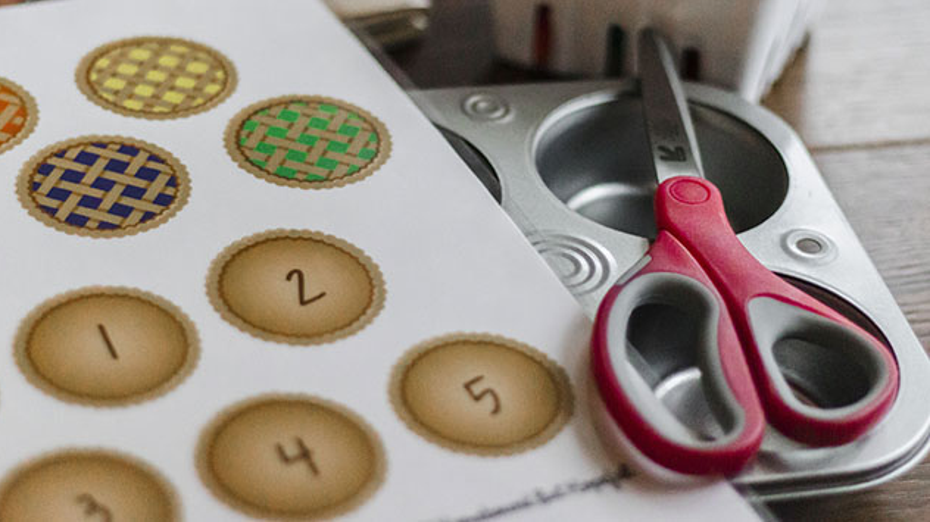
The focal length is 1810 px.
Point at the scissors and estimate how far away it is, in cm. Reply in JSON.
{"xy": [724, 321], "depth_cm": 46.9}
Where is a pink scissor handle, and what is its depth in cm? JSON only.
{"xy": [785, 330], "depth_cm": 47.3}
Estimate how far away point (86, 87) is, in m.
0.55
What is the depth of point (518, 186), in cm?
54.8
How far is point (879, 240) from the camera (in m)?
0.56
